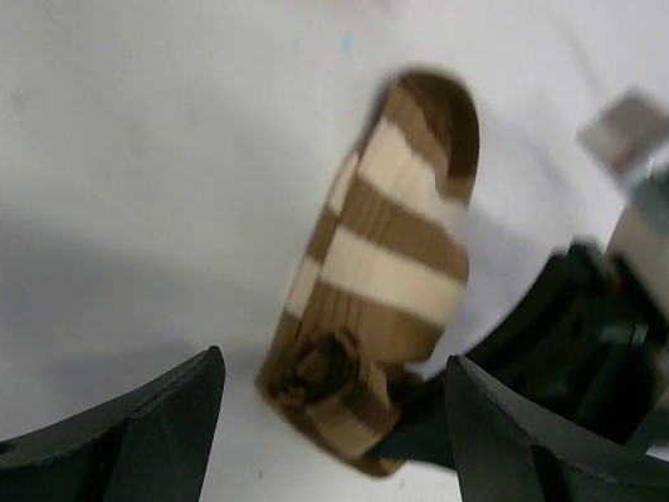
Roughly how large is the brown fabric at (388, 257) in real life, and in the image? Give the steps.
Real size ≈ 17.8 cm
Edge pixels: (320, 445), (453, 79)
Size in the image = √((453 - 320)² + (445 - 79)²) = 389 px
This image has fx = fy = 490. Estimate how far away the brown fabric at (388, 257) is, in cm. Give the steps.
Depth = focal length × real size / size in the image = 490 × 17.8 / 389 = 22.4 cm
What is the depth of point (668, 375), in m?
0.16
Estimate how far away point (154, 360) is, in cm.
17.7
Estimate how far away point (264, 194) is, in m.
0.20
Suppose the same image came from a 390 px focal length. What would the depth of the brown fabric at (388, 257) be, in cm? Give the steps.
Depth = focal length × real size / size in the image = 390 × 17.8 / 389 = 17.8 cm
